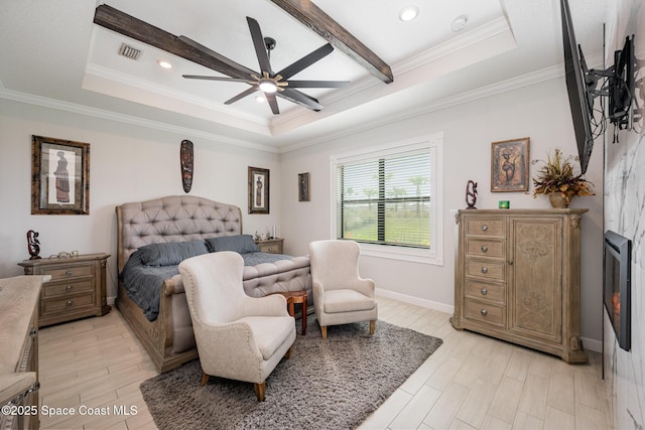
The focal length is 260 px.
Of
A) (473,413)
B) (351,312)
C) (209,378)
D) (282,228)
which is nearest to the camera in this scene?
(473,413)

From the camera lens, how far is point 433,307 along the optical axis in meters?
3.35

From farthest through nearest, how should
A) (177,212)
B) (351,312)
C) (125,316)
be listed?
1. (177,212)
2. (125,316)
3. (351,312)

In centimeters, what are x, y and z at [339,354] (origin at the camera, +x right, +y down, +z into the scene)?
(15, 124, 229)

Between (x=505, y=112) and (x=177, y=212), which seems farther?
(x=177, y=212)

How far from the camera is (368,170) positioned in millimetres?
4191

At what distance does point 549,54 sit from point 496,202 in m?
1.42

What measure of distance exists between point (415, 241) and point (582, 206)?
171cm

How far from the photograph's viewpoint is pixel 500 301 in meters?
2.51

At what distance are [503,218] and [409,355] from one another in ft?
5.18

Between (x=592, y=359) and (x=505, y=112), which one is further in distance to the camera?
(x=505, y=112)

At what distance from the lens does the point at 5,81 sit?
2.68 meters

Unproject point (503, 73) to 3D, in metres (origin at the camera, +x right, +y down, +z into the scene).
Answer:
(1.82, -1.43, 2.60)

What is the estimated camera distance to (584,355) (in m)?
2.14

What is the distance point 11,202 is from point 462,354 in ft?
16.5

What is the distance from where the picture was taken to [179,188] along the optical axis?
13.6ft

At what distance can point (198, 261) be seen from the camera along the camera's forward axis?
1975mm

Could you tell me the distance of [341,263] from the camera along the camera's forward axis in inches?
120

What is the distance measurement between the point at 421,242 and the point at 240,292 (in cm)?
250

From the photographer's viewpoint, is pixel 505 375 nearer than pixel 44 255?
Yes

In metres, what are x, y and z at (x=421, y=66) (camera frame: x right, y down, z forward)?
(1.06, -1.58, 2.75)

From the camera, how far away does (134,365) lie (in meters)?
2.17

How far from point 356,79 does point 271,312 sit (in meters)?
2.84
